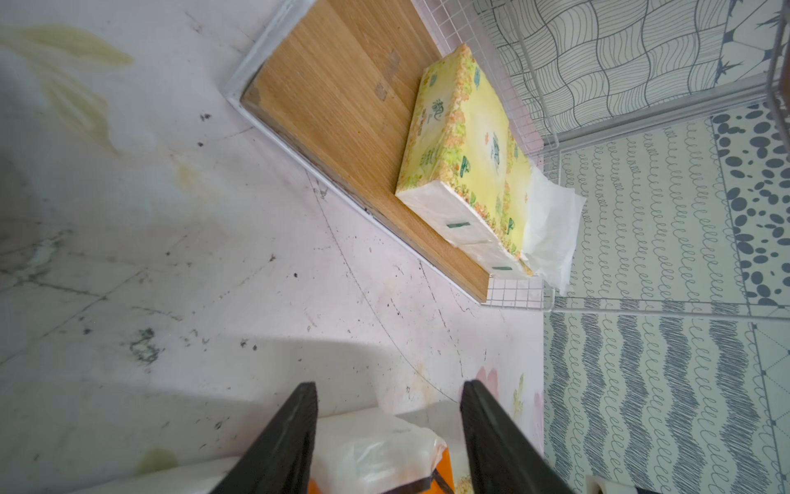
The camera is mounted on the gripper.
I need to line up with the pale yellow-green pack located at [454, 168]. How far sideways? No need to be exact. Don't use digits.
right four centimetres
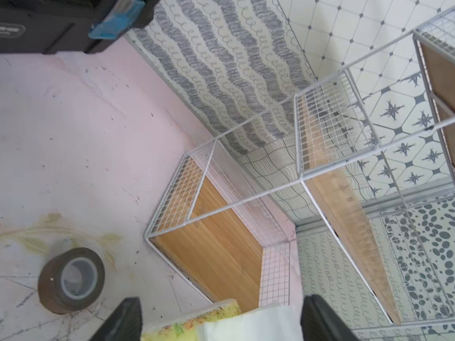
I need to line up with the brown tape roll. How far sideways? No need to be exact. Don't use digits.
left fifteen centimetres
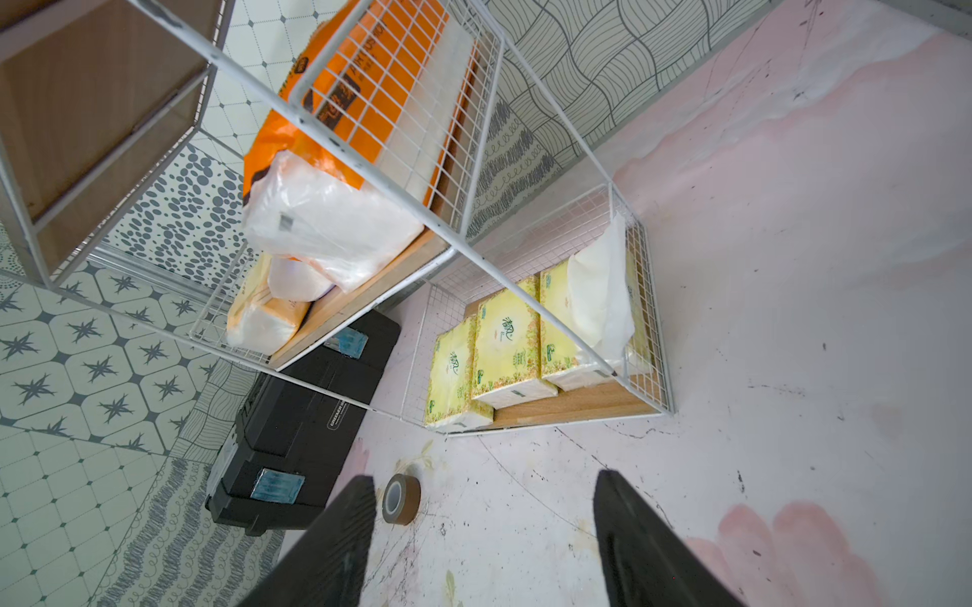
I need to line up with the pale yellow-green pack located at [453, 414]. How far sideways? No need to be exact. Don't use digits.
left four centimetres
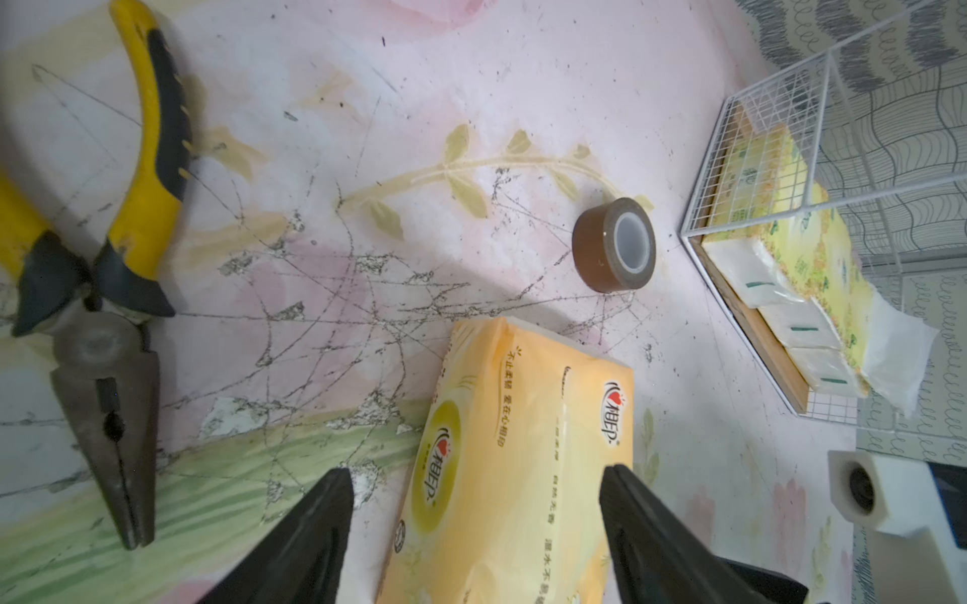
I need to line up with the brown tape roll. How far sideways? No need to be exact. Don't use digits.
right eight centimetres
